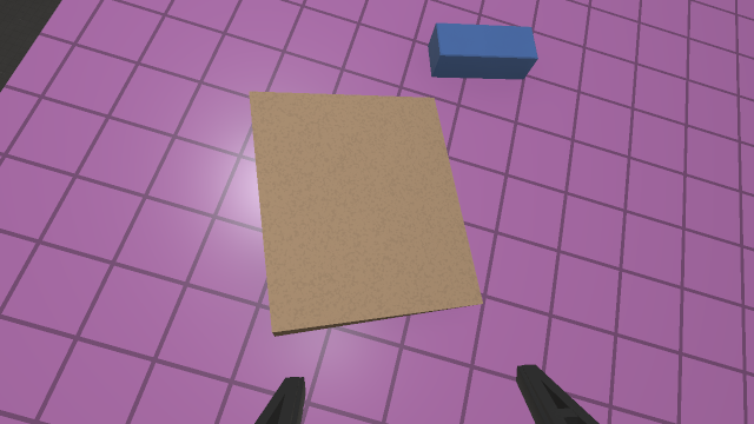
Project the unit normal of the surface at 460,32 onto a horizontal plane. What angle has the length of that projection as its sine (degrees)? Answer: 0°
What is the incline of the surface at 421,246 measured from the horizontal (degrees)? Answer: 10°
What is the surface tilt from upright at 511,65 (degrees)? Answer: 0°
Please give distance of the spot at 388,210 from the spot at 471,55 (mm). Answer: 131 millimetres
